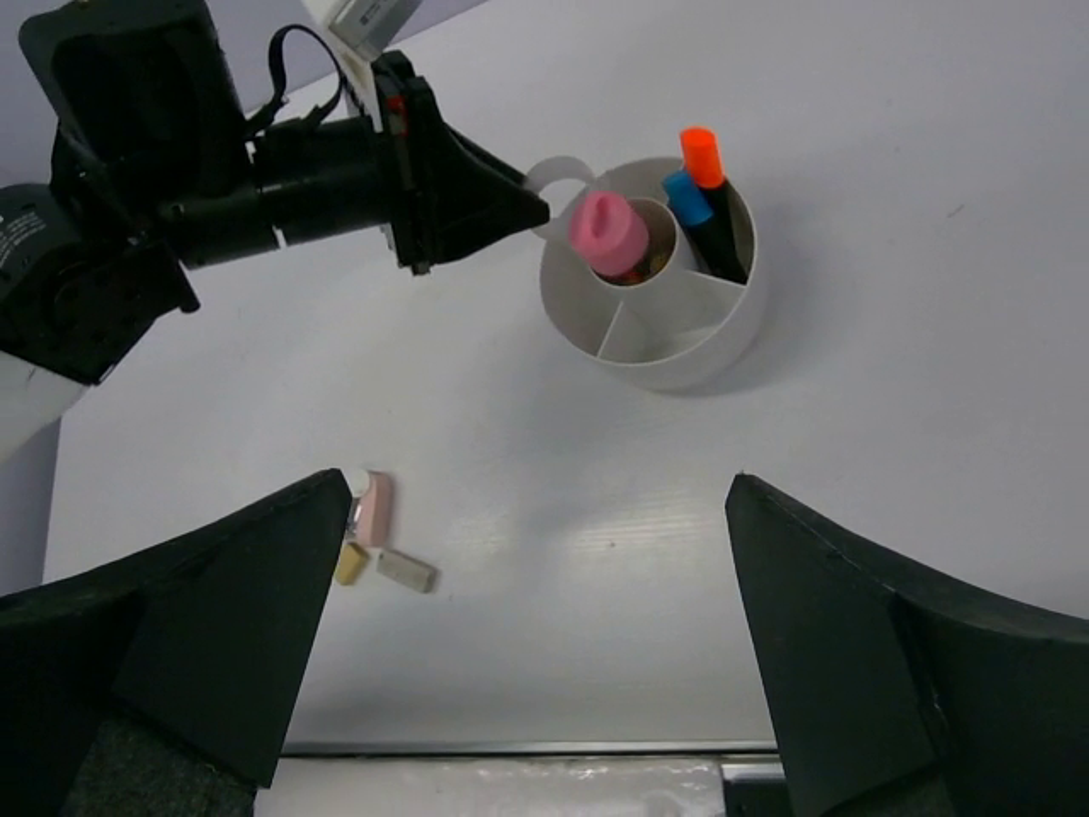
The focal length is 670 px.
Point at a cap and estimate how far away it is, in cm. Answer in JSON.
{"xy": [689, 205], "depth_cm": 42.0}
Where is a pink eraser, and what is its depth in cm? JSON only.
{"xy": [606, 234], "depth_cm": 38.5}
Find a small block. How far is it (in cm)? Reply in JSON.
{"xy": [402, 569], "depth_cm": 56.6}
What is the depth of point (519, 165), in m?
0.612
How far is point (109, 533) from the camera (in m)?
0.731
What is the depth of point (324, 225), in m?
0.340
